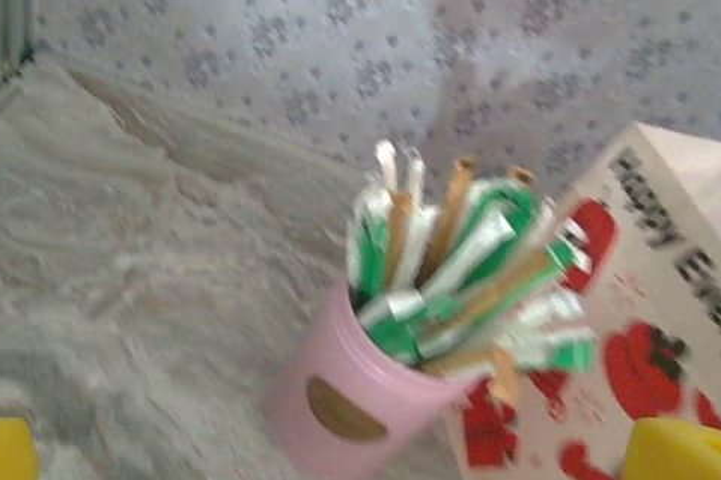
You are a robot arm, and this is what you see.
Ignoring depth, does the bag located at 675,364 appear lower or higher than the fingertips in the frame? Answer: In the frame, the bag located at 675,364 appears higher than the fingertips.
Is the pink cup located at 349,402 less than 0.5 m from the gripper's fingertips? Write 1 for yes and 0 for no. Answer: 1
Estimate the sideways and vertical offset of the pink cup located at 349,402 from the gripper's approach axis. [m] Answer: Aligning the claw with the pink cup located at 349,402 in the tool frame takes 0.014 m to the right and 0.170 m down.
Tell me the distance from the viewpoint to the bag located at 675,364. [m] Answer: The bag located at 675,364 sits about 0.311 m away.
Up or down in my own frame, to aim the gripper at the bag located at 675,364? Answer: To aim directly at the bag located at 675,364, the end effector must shift, in its own frame, down.
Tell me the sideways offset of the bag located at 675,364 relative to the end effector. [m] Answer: For the bag located at 675,364: 0.185 m to the right.
